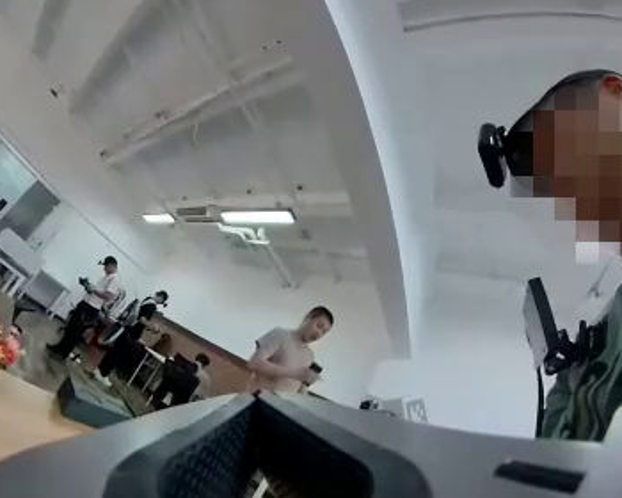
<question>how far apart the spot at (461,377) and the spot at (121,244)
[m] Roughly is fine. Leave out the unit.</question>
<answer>6.6</answer>
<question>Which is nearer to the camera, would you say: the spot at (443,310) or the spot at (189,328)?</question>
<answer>spot at (443,310)</answer>
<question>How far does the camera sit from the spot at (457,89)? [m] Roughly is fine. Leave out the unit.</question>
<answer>1.9</answer>
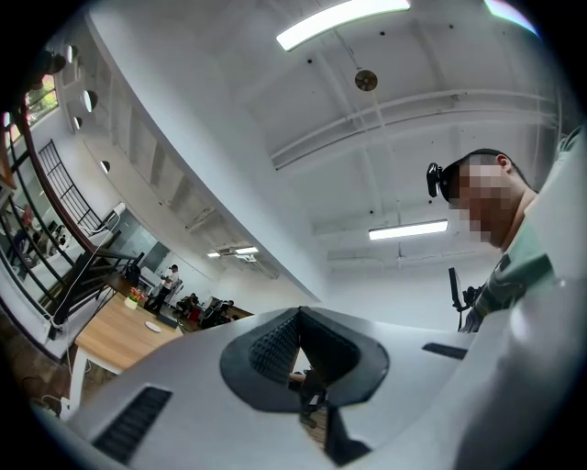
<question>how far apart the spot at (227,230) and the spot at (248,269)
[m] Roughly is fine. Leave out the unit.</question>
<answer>2.1</answer>
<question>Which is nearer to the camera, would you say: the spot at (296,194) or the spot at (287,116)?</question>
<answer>spot at (287,116)</answer>
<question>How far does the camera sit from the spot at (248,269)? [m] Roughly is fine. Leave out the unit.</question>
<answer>5.8</answer>
